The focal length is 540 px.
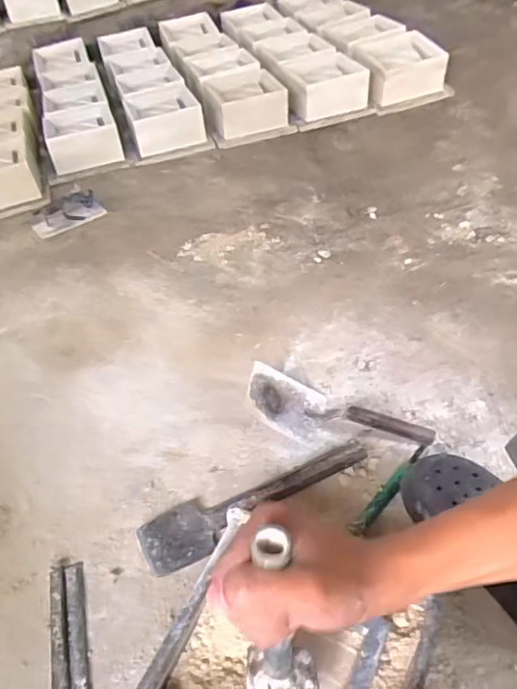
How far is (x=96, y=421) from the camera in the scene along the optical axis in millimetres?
861

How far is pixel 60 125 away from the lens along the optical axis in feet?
5.102

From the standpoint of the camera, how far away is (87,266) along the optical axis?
117.5 cm

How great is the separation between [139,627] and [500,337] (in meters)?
0.750

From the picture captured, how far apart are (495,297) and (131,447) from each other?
73.4cm

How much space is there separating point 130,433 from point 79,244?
58.4 centimetres

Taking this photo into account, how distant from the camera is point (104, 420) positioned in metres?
0.860

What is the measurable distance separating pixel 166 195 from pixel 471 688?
1228 millimetres

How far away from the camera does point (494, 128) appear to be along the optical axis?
5.347 ft

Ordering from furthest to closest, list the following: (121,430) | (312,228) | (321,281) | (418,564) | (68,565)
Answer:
(312,228) → (321,281) → (121,430) → (68,565) → (418,564)

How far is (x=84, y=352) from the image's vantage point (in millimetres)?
960

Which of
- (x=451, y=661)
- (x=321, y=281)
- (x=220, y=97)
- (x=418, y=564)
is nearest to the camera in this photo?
(x=418, y=564)

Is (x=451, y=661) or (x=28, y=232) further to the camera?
(x=28, y=232)

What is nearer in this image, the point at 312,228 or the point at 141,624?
the point at 141,624

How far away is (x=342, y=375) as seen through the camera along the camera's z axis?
0.906m

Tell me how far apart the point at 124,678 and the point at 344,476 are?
1.256ft

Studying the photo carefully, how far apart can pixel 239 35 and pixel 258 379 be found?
1573 millimetres

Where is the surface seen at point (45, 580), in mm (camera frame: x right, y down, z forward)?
(-280, 311, 668)

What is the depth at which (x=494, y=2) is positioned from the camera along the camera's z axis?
7.817 ft

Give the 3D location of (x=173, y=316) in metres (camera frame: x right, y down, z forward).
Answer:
(-0.164, -0.050, 1.024)

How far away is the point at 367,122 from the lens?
1.688 metres

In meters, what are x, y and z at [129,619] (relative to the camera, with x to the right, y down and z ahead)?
(-0.159, 0.339, 0.628)

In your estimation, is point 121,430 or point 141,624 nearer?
point 141,624
